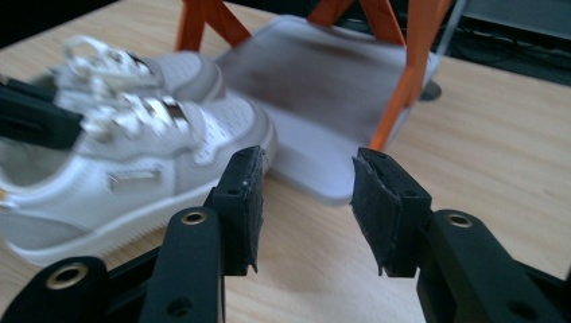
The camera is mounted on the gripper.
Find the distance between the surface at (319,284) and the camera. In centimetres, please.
19.5
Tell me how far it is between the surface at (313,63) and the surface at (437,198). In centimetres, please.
21.3
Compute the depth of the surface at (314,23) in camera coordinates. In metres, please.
0.429
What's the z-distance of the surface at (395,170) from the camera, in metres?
0.087
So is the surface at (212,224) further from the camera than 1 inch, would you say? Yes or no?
Yes
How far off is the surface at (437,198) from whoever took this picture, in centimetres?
23.6
